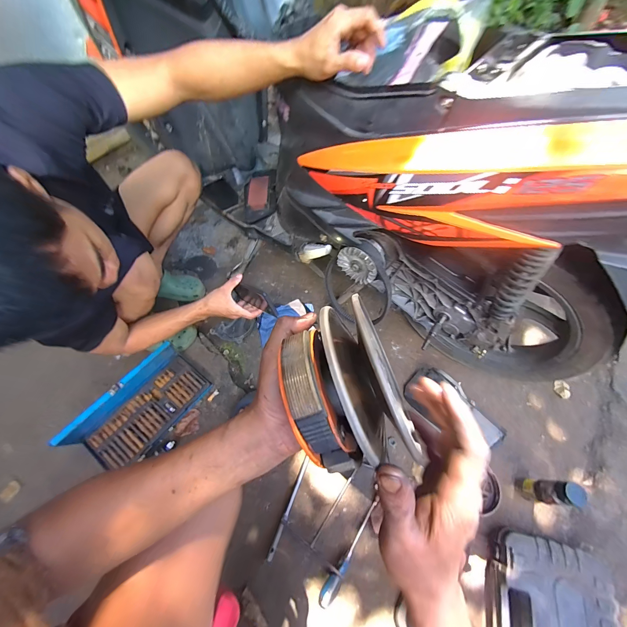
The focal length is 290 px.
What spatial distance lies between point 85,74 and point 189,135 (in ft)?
1.512

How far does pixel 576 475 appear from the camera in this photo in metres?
0.830

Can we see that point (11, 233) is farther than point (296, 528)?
No

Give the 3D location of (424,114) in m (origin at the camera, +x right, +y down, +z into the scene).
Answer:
(0.154, -0.278, 0.405)

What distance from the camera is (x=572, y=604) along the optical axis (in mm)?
635

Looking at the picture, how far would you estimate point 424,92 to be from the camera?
0.397 m

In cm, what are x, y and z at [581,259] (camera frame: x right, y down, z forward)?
(47.3, -9.6, 51.1)

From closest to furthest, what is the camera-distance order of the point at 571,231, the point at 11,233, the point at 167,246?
the point at 11,233 < the point at 571,231 < the point at 167,246

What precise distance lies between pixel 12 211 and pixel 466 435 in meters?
0.428

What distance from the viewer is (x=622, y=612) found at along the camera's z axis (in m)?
0.693

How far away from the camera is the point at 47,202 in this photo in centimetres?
30.8

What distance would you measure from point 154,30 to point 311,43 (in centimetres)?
47.9

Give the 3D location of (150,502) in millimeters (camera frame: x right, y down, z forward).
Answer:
(-139, 161, 247)

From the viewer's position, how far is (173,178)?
0.800 m

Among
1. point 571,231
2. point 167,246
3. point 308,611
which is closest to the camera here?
point 571,231

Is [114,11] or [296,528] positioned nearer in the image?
[114,11]

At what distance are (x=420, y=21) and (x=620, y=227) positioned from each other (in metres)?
0.439

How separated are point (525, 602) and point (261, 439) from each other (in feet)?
2.712

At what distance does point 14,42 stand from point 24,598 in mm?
1583

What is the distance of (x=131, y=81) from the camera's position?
0.476 m

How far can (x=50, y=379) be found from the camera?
1.024 m

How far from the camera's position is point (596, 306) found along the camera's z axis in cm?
55.7

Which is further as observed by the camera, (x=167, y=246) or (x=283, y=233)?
(x=167, y=246)
